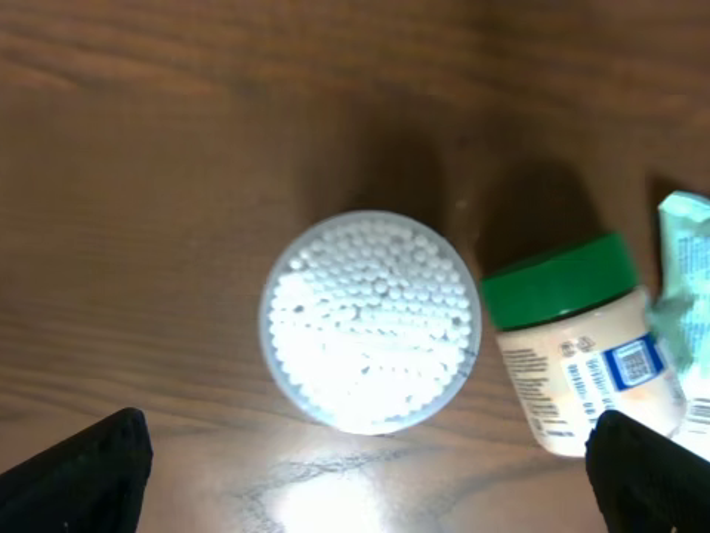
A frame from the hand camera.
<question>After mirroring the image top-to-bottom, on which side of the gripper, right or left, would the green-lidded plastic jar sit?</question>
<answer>right</answer>
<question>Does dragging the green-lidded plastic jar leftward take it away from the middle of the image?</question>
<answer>no</answer>
